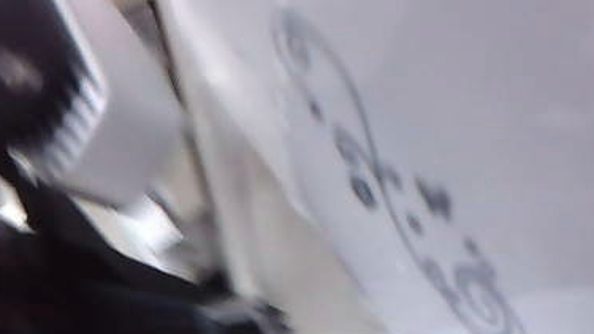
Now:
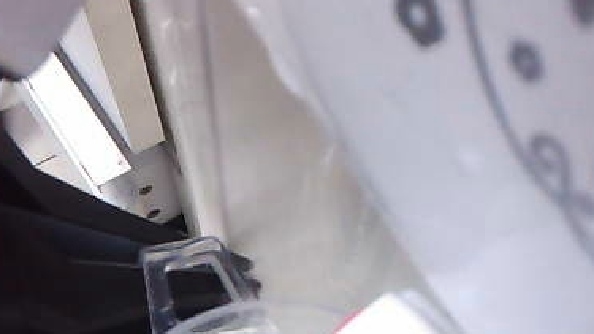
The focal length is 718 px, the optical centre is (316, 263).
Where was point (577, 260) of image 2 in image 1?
[458, 325]
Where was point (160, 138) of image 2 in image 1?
[201, 208]
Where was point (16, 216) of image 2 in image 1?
[110, 297]
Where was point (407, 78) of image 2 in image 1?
[364, 222]
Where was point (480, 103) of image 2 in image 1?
[400, 241]
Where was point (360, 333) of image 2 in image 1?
out of view
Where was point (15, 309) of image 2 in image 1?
out of view
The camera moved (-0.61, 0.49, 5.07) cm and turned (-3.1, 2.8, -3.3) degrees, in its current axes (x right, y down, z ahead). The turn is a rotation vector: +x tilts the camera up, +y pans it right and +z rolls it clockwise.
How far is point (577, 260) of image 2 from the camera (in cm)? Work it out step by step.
Match in image 1: (458, 325)
Lens distortion: small
Without the rotation = (458, 325) rotated by (3.1, -2.8, 3.3) degrees = (419, 293)
Parallax in x = 419 - 577 = -158 px
Pixels from centre = 419 - 316 = 103 px
Depth = (focal length × move right - pixels from centre × move ahead) / parallax = (718 × (-0.61) - 103 × 5.07) / (-158) = (-437.98 - 522.21) / (-158) = -960.19 / (-158) = 6.1 cm
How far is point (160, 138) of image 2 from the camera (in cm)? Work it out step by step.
Match in image 1: (201, 208)
Lens distortion: small
Without the rotation = (201, 208) rotated by (3.1, -2.8, 3.3) degrees = (168, 160)
Parallax in y = 160 - 138 = 22 px
Pixels from centre = 160 - 263 = -103 px
Depth = (focal length × move down - pixels from centre × move ahead) / parallax = (718 × 0.49 - (-103) × 5.07) / 22 = (351.82 - (-522.21)) / 22 = 874.03 / 22 = 39.7 cm
